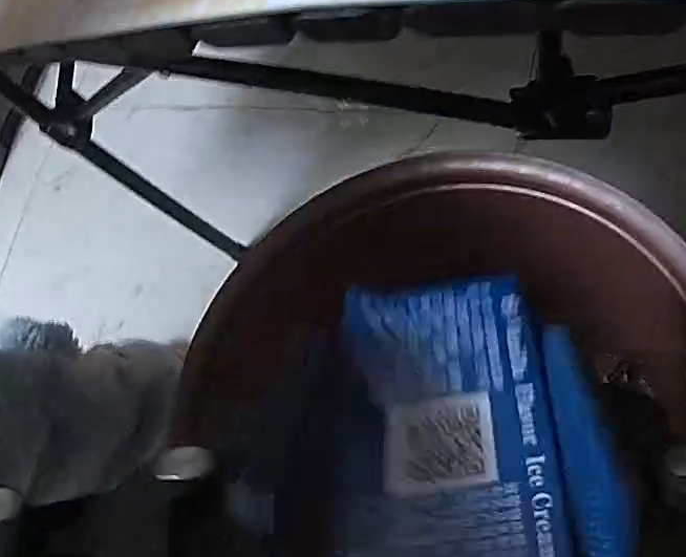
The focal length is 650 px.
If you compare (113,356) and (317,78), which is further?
(113,356)

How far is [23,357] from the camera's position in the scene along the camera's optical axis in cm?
44.7

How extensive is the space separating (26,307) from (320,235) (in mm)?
789

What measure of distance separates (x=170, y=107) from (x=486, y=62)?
1.571 feet

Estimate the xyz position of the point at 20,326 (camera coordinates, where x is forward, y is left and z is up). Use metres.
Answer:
(0.489, 0.268, -0.047)

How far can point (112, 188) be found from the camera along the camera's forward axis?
90.5 cm

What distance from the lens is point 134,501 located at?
75 millimetres

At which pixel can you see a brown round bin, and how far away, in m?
(468,245), 0.334 m

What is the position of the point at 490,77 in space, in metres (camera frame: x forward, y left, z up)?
(0.660, -0.157, 0.216)

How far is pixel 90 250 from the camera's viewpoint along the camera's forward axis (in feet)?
2.92

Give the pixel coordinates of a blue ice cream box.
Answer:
[457, 466]

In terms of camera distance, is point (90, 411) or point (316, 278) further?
point (90, 411)

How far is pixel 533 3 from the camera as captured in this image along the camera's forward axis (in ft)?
0.35

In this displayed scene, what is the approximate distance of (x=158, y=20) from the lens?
154 mm

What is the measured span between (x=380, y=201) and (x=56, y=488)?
1.078ft

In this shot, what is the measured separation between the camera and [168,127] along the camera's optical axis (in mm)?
895

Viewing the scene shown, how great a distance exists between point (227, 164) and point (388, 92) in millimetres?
535

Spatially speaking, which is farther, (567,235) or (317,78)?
(317,78)

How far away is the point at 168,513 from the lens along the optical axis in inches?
2.88
